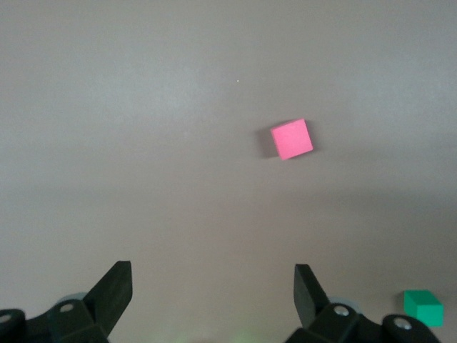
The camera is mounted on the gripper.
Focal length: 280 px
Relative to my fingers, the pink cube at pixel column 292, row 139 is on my right.
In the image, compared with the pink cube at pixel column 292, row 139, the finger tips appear lower.
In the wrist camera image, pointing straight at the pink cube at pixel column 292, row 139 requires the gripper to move up.
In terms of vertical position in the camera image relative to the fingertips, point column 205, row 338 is further down.
